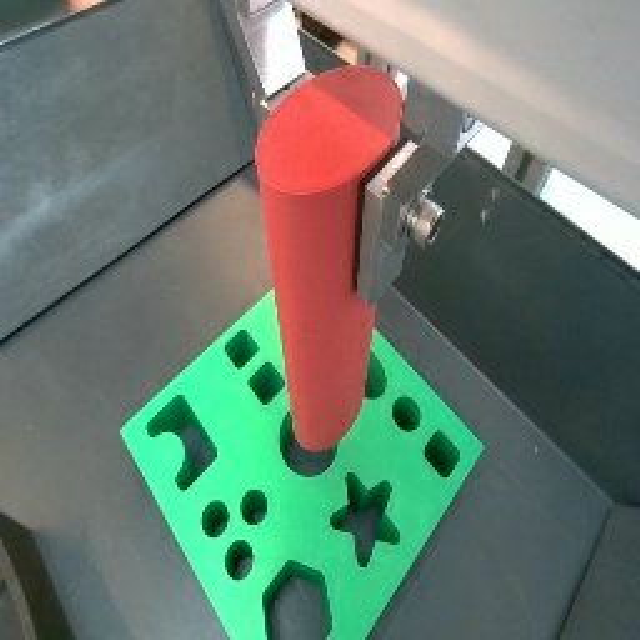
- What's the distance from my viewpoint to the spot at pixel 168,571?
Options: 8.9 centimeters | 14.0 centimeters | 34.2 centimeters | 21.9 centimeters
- 34.2 centimeters
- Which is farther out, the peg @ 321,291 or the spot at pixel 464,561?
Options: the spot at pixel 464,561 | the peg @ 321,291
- the spot at pixel 464,561
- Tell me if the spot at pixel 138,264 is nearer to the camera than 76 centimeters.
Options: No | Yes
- Yes
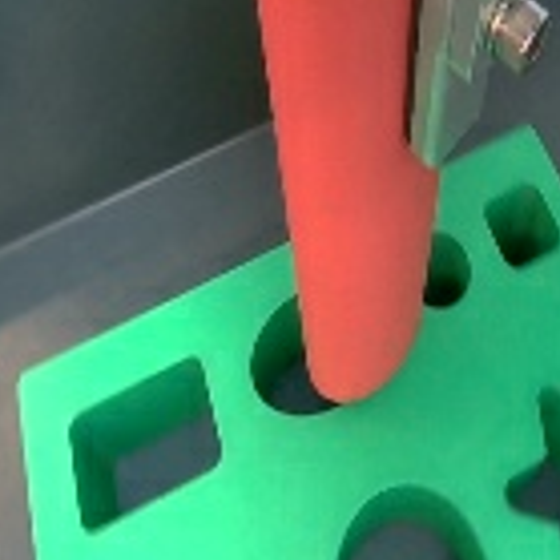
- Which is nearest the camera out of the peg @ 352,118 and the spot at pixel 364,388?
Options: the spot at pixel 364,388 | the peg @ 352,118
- the peg @ 352,118
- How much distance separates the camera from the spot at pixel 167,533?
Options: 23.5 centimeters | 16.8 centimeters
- 23.5 centimeters
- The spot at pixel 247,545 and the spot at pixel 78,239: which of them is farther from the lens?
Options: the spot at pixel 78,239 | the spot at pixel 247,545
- the spot at pixel 78,239
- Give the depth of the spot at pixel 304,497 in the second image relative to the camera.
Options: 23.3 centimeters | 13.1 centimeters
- 23.3 centimeters
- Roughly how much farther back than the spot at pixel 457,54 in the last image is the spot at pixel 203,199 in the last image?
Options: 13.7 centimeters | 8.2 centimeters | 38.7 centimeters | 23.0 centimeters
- 23.0 centimeters
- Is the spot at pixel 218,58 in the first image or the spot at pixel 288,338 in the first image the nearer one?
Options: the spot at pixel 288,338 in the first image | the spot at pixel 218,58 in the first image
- the spot at pixel 288,338 in the first image
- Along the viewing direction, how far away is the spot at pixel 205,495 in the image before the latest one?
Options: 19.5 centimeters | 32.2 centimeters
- 32.2 centimeters
